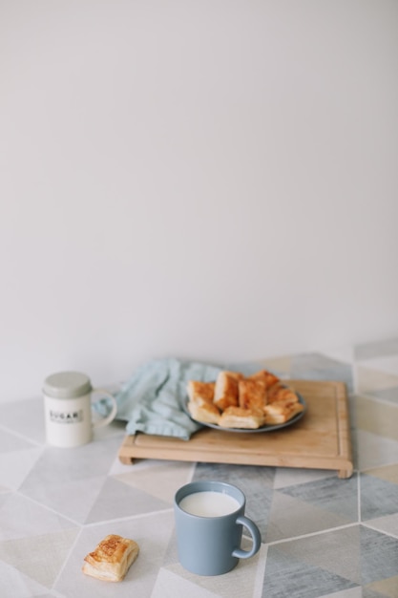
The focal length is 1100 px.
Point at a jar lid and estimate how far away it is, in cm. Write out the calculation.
Pixel: (67, 385)
Edges: (43, 387), (91, 383)
Apparent size = sqrt((91 - 43)**2 + (387 - 383)**2) = 48 px
Actual size ~ 7.6 cm
Depth = focal length * actual size / apparent size = 1100 * 7.6 / 48 = 174.2 cm
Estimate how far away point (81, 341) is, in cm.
193.8
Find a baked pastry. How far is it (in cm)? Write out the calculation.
Pixel: (111, 558)
Edges: (86, 574), (136, 543)
Apparent size = sqrt((136 - 86)**2 + (574 - 543)**2) = 59 px
Actual size ~ 7.8 cm
Depth = focal length * actual size / apparent size = 1100 * 7.8 / 59 = 145.4 cm
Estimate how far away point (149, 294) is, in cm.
196.3
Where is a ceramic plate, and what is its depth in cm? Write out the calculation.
Pixel: (249, 429)
Edges: (193, 420), (302, 416)
Apparent size = sqrt((302 - 193)**2 + (420 - 416)**2) = 109 px
Actual size ~ 16.7 cm
Depth = focal length * actual size / apparent size = 1100 * 16.7 / 109 = 168.5 cm
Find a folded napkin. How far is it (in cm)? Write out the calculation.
Pixel: (161, 396)
Edges: (126, 426), (207, 364)
Apparent size = sqrt((207 - 126)**2 + (426 - 364)**2) = 102 px
Actual size ~ 17.2 cm
Depth = focal length * actual size / apparent size = 1100 * 17.2 / 102 = 185.5 cm
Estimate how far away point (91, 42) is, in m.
1.806
